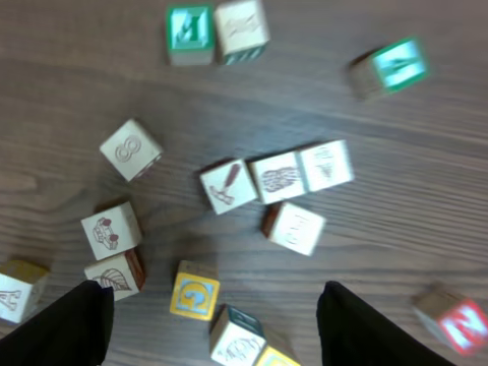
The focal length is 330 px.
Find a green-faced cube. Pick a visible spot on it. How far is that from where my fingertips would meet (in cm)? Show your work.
Where the fingertips would meet: pixel (200, 300), depth ≈ 9.5 cm
Green-faced cube: pixel (189, 25), depth ≈ 21.9 cm
Forward = object depth - fingertip depth = 21.9 - 9.5 = 12.4 cm
Right of the fingertips ≈ -0.8 cm
Down from the fingertips ≈ -13.9 cm
Straight-line distance = √(forward² + right² + down²) = √(12.4² + (-0.8)² + (-13.9)²) = 18.6 cm
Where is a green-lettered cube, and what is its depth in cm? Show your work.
Pixel: (392, 67)
Edge pixels: (379, 49), (396, 90)
Size in pixels = √((396 - 379)² + (90 - 49)²) = 44 px
Actual size ≈ 3.0 cm
Distance = focal length · actual size / size in pixels = 330 · 3.0 / 44 = 22.5 cm
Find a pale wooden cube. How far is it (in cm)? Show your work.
Pixel: (131, 148)
Edge pixels: (113, 133), (148, 167)
Size in pixels = √((148 - 113)² + (167 - 133)²) = 49 px
Actual size ≈ 3.3 cm
Distance = focal length · actual size / size in pixels = 330 · 3.3 / 49 = 22.2 cm
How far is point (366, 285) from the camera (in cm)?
26.2
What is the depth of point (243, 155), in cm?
25.5
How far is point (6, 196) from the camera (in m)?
0.26
